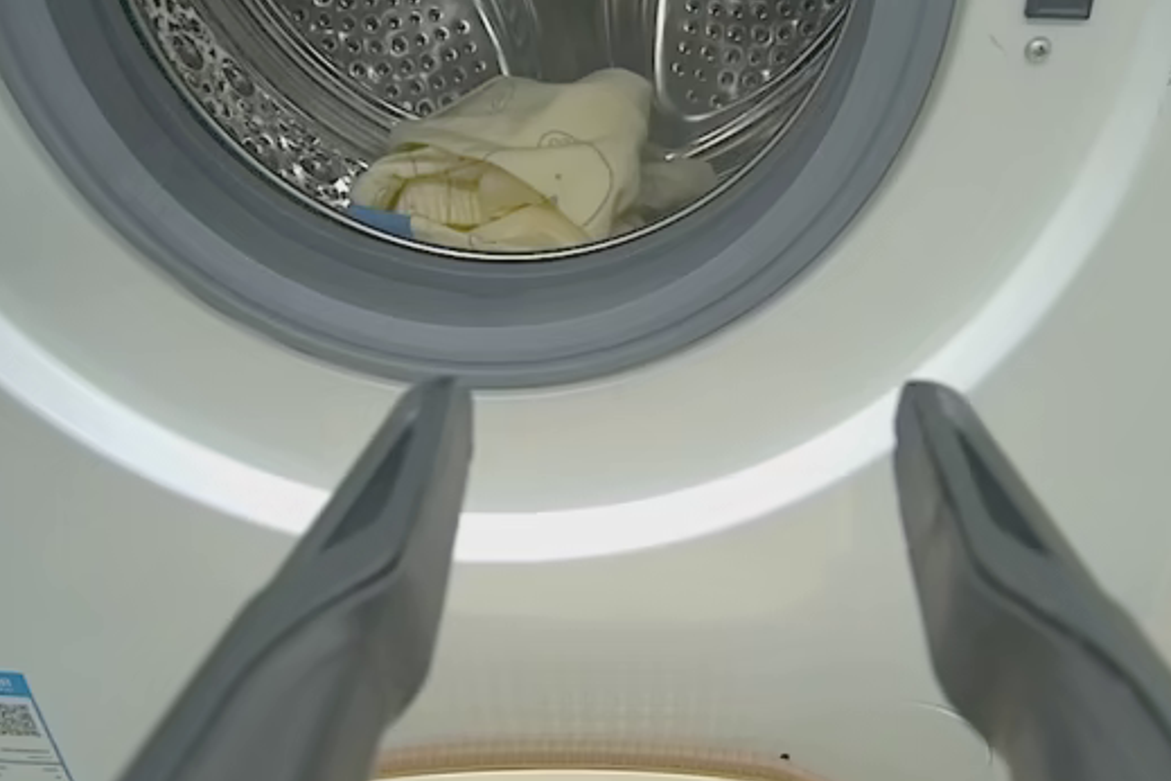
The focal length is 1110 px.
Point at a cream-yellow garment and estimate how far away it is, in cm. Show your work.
Position in the image: (526, 172)
Opposite edges: (360, 176), (654, 153)
Size in the image = sqrt((654 - 360)^2 + (176 - 153)^2) = 295 px
True size: about 15.1 cm
Distance from the camera = focal length * true size / size in the image = 1110 * 15.1 / 295 = 56.8 cm
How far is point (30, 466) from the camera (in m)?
0.45
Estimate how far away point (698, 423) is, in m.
0.46
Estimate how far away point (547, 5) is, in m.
0.68
